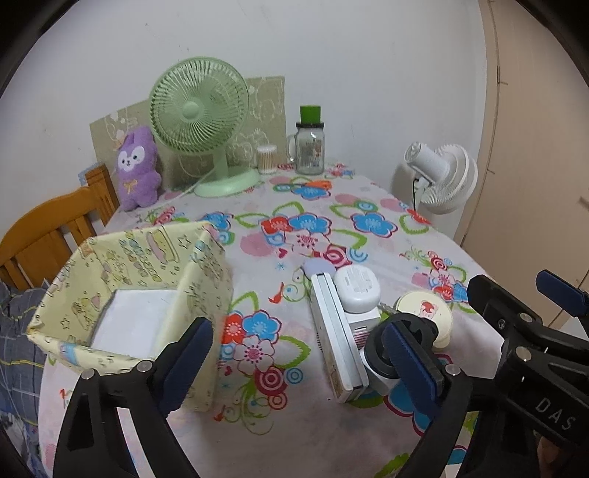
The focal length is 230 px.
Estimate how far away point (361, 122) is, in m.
0.643
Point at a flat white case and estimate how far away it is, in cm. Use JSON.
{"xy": [337, 338], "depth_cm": 17.0}
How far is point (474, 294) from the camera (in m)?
0.095
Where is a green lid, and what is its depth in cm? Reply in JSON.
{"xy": [310, 114], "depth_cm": 47.2}
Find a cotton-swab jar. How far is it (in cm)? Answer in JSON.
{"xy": [267, 157], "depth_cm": 56.5}
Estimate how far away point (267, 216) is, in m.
0.405
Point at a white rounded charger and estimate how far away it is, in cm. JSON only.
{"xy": [358, 290], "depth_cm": 20.3}
